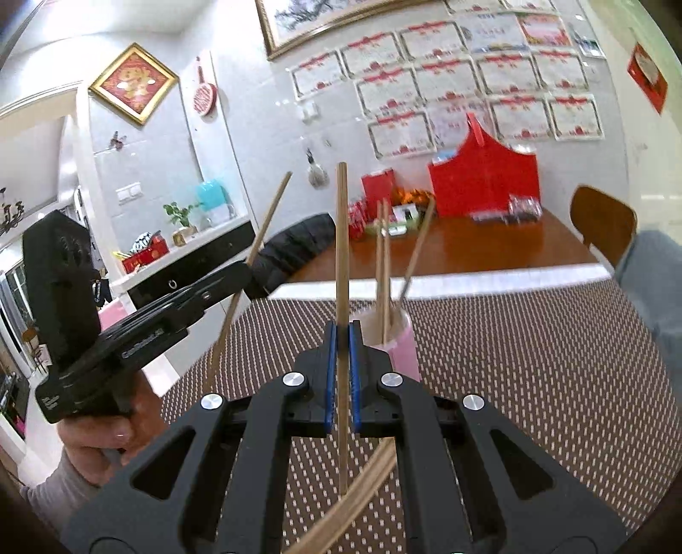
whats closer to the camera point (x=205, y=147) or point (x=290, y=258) point (x=290, y=258)
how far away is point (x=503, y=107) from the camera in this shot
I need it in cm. roughly 77.3cm
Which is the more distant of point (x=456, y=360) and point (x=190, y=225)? point (x=190, y=225)
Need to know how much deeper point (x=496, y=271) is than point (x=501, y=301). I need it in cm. roughly 9.2cm
